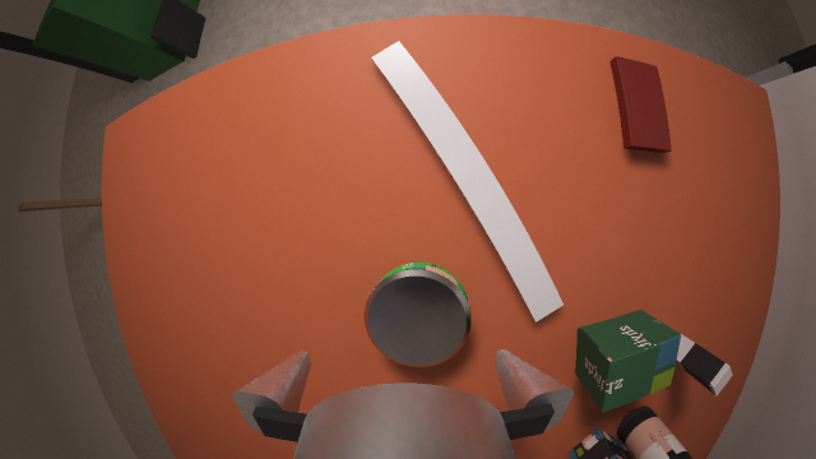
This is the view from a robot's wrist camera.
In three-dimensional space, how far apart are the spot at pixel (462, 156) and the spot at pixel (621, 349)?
20.4 cm.

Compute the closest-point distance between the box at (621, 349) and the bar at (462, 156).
3.6 cm.

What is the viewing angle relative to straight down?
9°.

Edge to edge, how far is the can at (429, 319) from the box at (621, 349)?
10.9 cm.

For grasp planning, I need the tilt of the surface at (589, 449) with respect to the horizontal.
90°.

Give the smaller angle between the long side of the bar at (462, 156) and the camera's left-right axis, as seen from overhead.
58°.

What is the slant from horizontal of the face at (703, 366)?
90°.

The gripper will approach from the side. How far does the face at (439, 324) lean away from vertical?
90°.

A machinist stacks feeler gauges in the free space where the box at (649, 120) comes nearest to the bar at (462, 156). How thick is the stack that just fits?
12.8 cm.

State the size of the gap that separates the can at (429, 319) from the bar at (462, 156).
3.9 cm.

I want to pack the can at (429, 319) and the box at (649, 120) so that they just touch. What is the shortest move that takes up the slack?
19.8 cm.

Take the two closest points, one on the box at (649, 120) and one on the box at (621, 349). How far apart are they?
15.6 cm.

